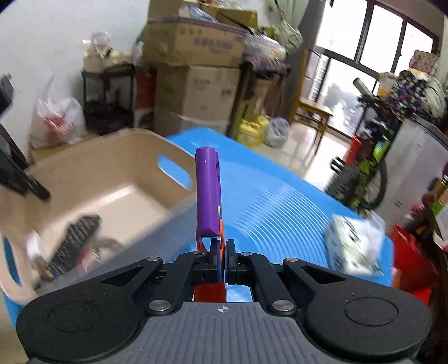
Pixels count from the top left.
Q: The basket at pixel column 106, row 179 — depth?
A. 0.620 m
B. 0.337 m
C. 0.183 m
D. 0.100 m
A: B
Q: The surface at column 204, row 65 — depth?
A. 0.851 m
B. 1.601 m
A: A
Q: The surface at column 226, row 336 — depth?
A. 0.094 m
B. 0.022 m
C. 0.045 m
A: C
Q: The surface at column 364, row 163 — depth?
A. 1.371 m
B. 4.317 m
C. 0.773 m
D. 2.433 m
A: C
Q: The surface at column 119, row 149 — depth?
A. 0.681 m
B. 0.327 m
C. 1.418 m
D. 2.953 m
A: B
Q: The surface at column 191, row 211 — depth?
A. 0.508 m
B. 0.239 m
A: B
